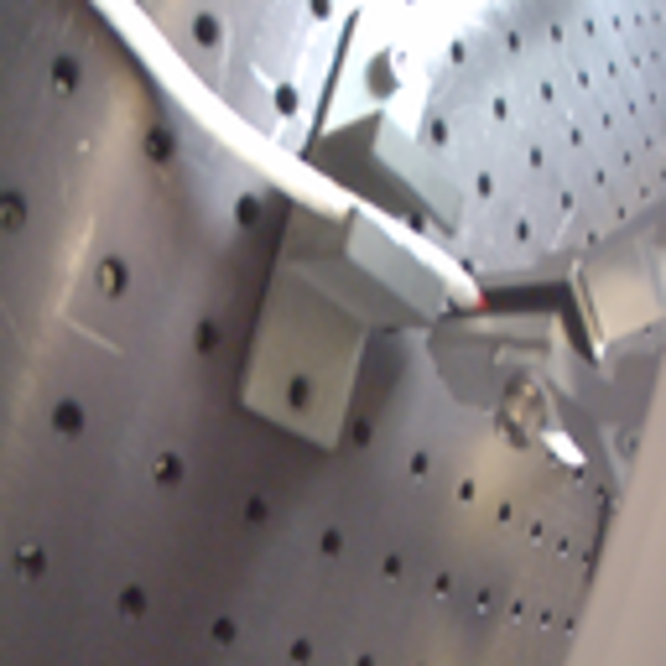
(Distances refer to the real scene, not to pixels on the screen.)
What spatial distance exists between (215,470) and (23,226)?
0.198ft

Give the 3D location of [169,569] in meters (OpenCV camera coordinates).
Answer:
(-0.039, 0.041, 0.119)

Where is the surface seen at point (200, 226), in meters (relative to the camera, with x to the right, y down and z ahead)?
(-0.031, -0.019, 0.121)

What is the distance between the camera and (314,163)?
0.437 feet

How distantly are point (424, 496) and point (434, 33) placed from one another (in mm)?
111

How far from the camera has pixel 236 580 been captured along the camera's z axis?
12.9 cm

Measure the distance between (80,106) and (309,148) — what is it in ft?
0.192

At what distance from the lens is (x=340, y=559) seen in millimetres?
148

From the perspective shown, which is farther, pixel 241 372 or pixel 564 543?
pixel 564 543

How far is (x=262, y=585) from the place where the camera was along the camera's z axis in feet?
0.439

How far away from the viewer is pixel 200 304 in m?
0.122

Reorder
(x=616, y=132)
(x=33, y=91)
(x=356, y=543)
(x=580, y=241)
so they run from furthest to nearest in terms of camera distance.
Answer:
(x=616, y=132), (x=580, y=241), (x=356, y=543), (x=33, y=91)

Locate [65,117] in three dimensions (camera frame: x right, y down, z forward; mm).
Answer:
(-57, -35, 102)

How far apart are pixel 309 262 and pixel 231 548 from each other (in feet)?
0.182

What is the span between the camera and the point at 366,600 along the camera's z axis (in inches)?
6.08

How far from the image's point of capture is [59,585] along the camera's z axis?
4.08 inches

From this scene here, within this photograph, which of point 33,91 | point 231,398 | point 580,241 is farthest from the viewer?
point 580,241

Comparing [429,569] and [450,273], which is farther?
[429,569]

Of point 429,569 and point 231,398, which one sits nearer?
point 231,398

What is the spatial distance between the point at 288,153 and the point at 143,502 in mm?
72

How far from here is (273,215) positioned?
0.435 feet

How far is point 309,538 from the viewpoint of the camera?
14.2 centimetres
